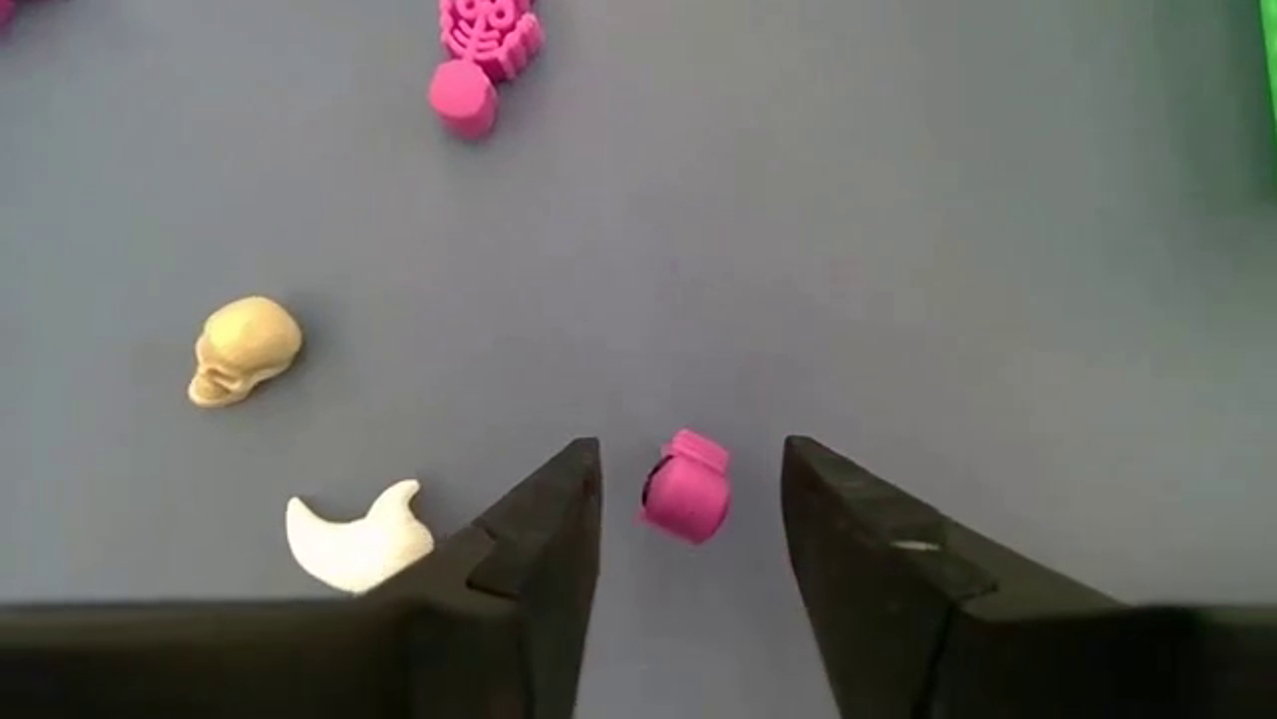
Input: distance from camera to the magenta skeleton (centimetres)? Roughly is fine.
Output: 12 cm
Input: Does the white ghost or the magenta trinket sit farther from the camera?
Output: the white ghost
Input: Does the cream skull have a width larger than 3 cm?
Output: no
